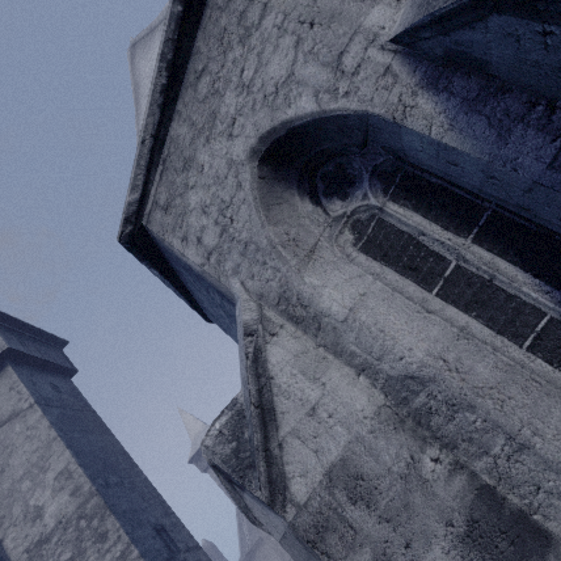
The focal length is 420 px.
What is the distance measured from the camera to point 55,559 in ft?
33.1

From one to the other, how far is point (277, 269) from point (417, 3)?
79.9 inches

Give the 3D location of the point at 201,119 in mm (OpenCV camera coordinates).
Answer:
(-720, -1451, 3600)

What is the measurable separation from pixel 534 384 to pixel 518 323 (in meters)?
0.40

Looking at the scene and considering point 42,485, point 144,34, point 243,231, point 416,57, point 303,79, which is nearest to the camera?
point 416,57

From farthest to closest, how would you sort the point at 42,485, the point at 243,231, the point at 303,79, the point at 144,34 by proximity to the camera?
the point at 42,485
the point at 144,34
the point at 243,231
the point at 303,79

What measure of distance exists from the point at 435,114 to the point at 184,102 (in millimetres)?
2198

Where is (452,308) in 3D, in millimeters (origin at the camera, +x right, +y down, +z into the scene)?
(1239, 186, 3256)

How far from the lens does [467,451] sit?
3.04 metres

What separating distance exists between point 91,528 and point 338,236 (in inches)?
412

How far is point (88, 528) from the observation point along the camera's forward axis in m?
10.2

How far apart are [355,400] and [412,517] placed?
2.48 ft

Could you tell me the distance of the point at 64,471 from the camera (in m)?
10.8

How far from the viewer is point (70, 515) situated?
1038cm

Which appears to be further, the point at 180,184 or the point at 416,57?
the point at 180,184

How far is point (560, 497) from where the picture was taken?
111 inches

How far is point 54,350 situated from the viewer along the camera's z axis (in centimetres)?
1512

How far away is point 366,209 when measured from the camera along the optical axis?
352cm

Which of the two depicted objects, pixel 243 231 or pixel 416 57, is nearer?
pixel 416 57

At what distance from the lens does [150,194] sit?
13.5 feet

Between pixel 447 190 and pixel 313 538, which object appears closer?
pixel 313 538

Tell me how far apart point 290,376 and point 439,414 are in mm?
1039

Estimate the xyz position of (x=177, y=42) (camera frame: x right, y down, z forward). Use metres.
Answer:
(-0.91, -2.10, 3.45)
